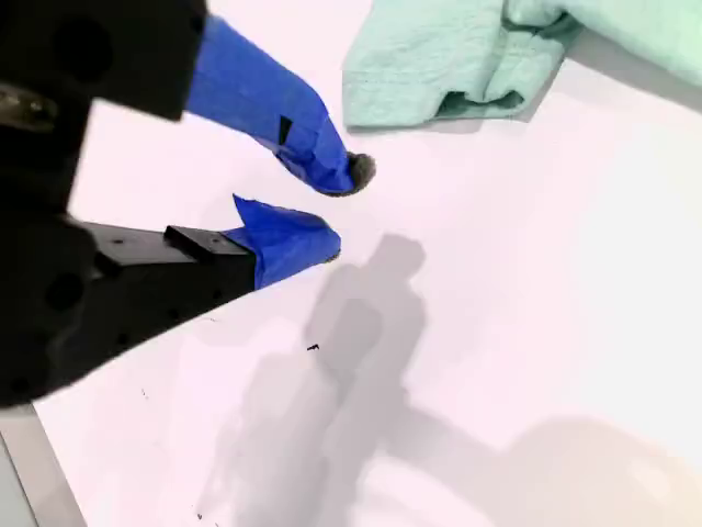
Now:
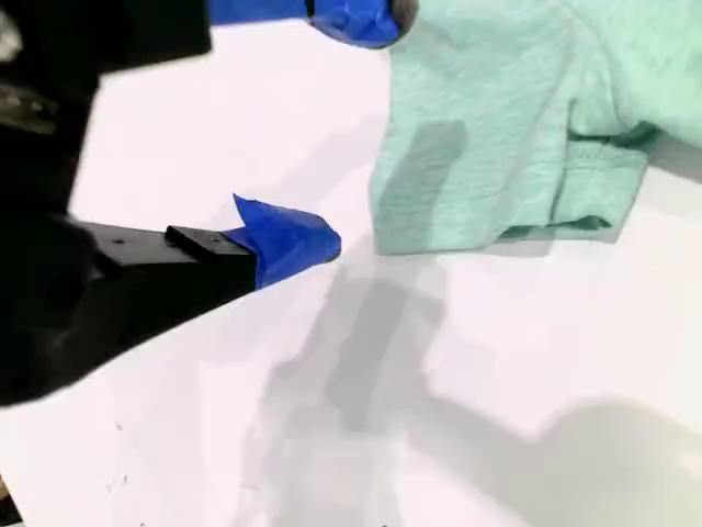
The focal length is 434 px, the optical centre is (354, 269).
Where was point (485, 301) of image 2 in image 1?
[422, 171]
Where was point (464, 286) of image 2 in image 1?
[408, 159]
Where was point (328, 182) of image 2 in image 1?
[317, 73]
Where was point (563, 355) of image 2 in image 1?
[474, 215]
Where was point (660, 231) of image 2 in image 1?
[566, 112]
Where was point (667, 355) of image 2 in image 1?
[551, 213]
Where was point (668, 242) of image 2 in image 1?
[570, 121]
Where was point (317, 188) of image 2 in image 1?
[307, 77]
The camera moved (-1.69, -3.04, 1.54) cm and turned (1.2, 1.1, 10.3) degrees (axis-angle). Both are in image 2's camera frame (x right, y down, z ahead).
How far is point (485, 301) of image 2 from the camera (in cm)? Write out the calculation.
Match in image 1: (422, 171)
Lens distortion: small
Corrected for the turn = (422, 171) rotated by (-1.2, -1.1, -10.3) degrees = (396, 171)
Shift in y = 171 - 301 = -130 px
Pixels from centre = 171 - 269 = -98 px
Depth = (focal length * move down - pixels from centre * move ahead) / shift = (434 * (-3.04) - (-98) * 1.54) / (-130) = (-1319.36 - (-150.92)) / (-130) = -1168.44 / (-130) = 9.0 cm
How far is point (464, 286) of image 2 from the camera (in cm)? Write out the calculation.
Match in image 1: (408, 159)
Lens distortion: small
Corrected for the turn = (408, 159) rotated by (-1.2, -1.1, -10.3) degrees = (380, 162)
Shift in y = 162 - 286 = -124 px
Pixels from centre = 162 - 269 = -107 px
Depth = (focal length * move down - pixels from centre * move ahead) / shift = (434 * (-3.04) - (-107) * 1.54) / (-124) = (-1319.36 - (-164.78)) / (-124) = -1154.58 / (-124) = 9.3 cm
